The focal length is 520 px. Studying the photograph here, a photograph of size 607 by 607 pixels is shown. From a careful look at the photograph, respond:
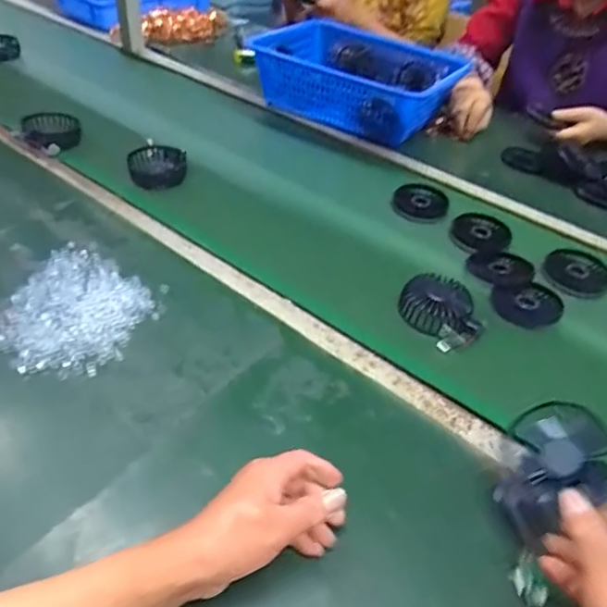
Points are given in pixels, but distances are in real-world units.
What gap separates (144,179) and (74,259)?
0.194 metres

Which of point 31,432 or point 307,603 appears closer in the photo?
point 307,603

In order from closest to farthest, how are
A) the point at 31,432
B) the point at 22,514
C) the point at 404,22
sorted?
the point at 22,514
the point at 31,432
the point at 404,22

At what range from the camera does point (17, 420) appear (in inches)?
19.65

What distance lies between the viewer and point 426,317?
61.7 centimetres

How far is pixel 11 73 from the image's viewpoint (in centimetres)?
111.9

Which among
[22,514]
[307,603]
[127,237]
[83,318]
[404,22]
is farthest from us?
[404,22]

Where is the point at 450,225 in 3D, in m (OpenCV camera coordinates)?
(0.219, -0.117, 0.780)

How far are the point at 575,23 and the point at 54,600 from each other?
1.213 m

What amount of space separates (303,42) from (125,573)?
1.038 m

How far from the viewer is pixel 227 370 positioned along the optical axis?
1.780 ft

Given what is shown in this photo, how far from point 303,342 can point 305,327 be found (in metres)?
0.025

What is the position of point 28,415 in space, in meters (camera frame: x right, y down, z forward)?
(-0.266, 0.108, 0.503)

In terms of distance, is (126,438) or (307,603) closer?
(307,603)

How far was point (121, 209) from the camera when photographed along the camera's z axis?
2.385 ft

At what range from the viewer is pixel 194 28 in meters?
1.270

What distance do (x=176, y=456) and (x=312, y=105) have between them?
75.2 cm

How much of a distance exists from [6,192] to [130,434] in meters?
0.452

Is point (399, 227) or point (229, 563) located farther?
point (399, 227)

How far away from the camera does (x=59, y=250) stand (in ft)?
2.124

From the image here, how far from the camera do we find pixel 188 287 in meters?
0.628

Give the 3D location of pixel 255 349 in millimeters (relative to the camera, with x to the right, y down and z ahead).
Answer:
(-52, 50, 563)

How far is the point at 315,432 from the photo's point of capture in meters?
0.496
